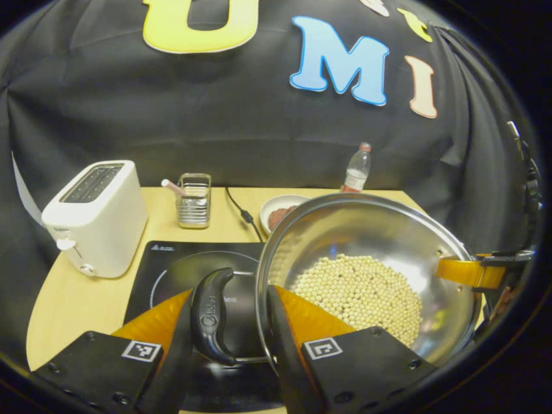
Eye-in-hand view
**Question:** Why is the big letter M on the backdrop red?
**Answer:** The letter M is actually blue, not red.

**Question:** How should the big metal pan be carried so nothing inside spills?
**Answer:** Keep it level and move slowly.

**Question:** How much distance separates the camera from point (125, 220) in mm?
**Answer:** 312mm

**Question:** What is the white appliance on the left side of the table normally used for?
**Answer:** Toasting bread.

